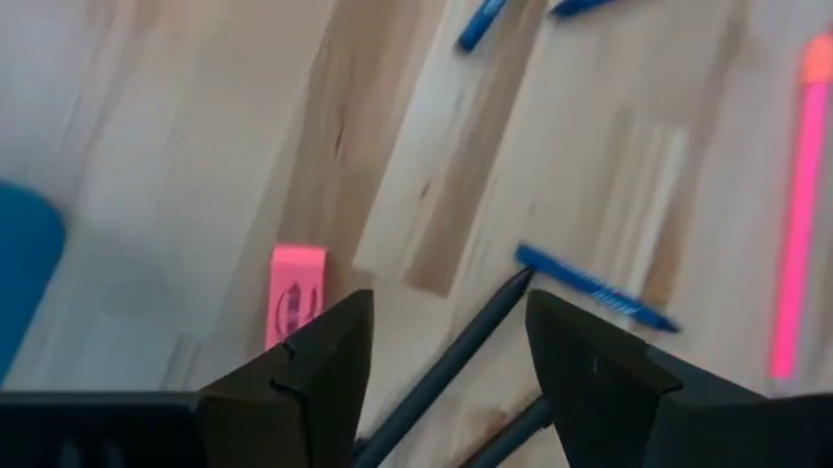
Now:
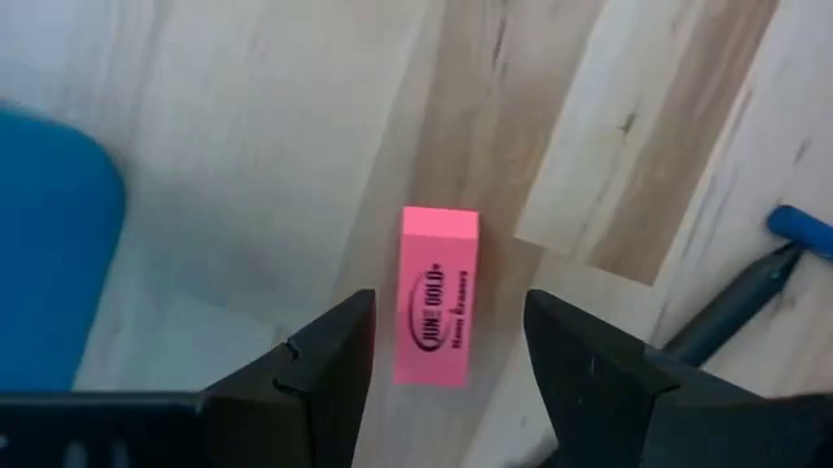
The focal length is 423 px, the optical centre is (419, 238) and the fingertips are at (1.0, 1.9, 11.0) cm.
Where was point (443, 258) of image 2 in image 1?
[300, 279]
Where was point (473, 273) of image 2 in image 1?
[321, 290]
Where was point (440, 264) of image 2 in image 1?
[298, 284]
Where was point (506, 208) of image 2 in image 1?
[345, 247]
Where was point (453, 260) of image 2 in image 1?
[308, 281]
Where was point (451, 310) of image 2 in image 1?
[305, 316]
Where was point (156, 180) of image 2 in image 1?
[91, 227]
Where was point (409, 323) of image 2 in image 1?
[276, 326]
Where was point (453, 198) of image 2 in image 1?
[309, 240]
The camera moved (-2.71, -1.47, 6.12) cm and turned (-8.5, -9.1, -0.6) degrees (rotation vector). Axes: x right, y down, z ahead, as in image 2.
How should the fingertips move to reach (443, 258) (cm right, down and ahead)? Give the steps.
Match in image 1: (300, 279)
Lens distortion: small
Without the rotation = (300, 279) rotated by (8.5, 9.1, 0.6) degrees = (370, 215)
Shift in x = 370 − 443 = -73 px
Pixels from centre = 370 − 419 = -49 px
Depth = (focal length × move right − pixels from centre × move ahead) ÷ shift = (423 × (-2.71) − (-49) × 6.12) ÷ (-73) = (-1146.33 − (-299.88)) ÷ (-73) = -846.45 ÷ (-73) = 11.6 cm
Right of the camera = (x − centre x) × depth ÷ focal length = (443 − 419) × 11.6 ÷ 423 = 0.7 cm
Down from the camera = (y − centre y) × depth ÷ focal length = (258 − 238) × 11.6 ÷ 423 = 0.5 cm
From the fingertips = (right, down, depth) − fingertips = (0.7, 0.5, 11.6) − (1.0, 1.9, 11.0) = (-0.3, -1.4, 0.6) cm
Would closing now pinch that exact spot? maybe
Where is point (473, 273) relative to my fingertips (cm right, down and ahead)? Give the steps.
Match in image 1: (321, 290)
Lens distortion: small
Without the rotation = (321, 290) rotated by (8.5, 9.1, 0.6) degrees = (390, 226)
Shift in x = 390 − 473 = -83 px
Pixels from centre = 390 − 419 = -29 px
Depth = (focal length × move right − pixels from centre × move ahead) ÷ shift = (423 × (-2.71) − (-29) × 6.12) ÷ (-83) = (-1146.33 − (-177.48)) ÷ (-83) = -968.85 ÷ (-83) = 11.7 cm
Right of the camera = (x − centre x) × depth ÷ focal length = (473 − 419) × 11.7 ÷ 423 = 1.5 cm
Down from the camera = (y − centre y) × depth ÷ focal length = (273 − 238) × 11.7 ÷ 423 = 1.0 cm
From the fingertips = (right, down, depth) − fingertips = (1.5, 1.0, 11.7) − (1.0, 1.9, 11.0) = (0.5, -0.9, 0.7) cm
Would closing now pinch that exact spot? maybe
